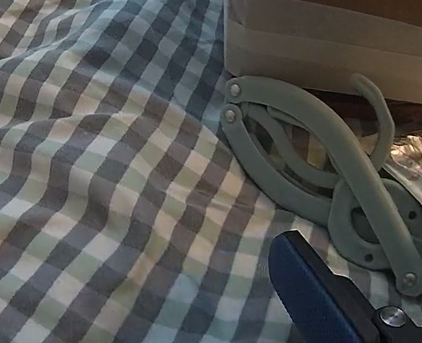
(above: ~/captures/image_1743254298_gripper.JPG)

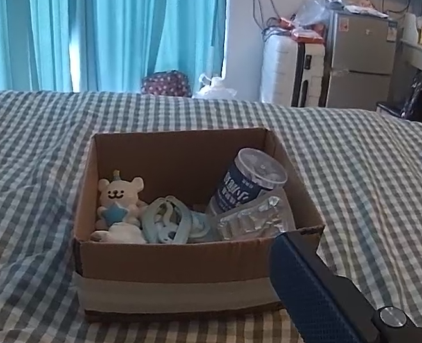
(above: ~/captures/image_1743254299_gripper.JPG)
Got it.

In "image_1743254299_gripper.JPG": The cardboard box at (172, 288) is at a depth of 13.1 inches.
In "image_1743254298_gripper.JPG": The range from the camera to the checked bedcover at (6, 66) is 6.5 inches.
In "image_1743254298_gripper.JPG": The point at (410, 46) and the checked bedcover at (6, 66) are 7.5 inches apart.
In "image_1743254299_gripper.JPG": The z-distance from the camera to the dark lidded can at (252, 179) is 15.6 inches.
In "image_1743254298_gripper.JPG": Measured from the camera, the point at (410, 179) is 6.6 inches away.
